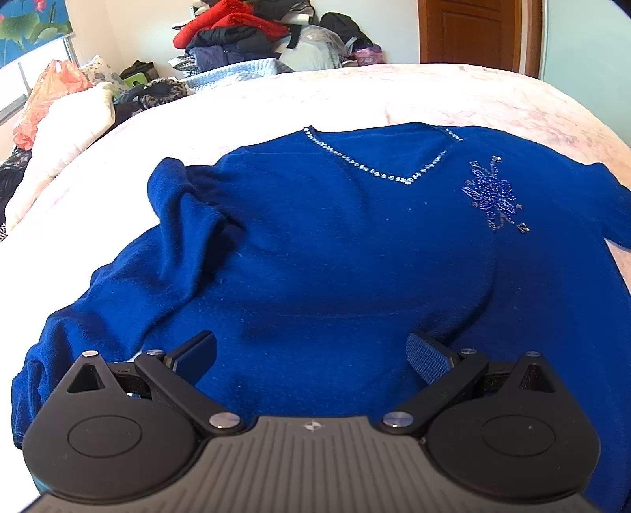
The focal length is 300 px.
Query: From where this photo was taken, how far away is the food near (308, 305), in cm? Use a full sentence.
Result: I'd need a view that shows the food, and this one doesn't.
Query: Is the spot at pixel (505, 335) or the spot at pixel (494, 430) the nearer one? Use a full sentence.
Result: Of the spot at pixel (505, 335) and the spot at pixel (494, 430), the lower depth value goes to the spot at pixel (494, 430).
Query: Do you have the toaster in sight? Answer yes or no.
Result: no
Query: Next: the dark blue sweater near (335, 245) or the spot at pixel (395, 27), which is closer to the camera? Use a full sentence.
Result: In the depth comparison of the dark blue sweater near (335, 245) and the spot at pixel (395, 27), the closer one is the dark blue sweater near (335, 245).
Query: Give the pixel coordinates of the pale pink bed.
Result: (394, 98)
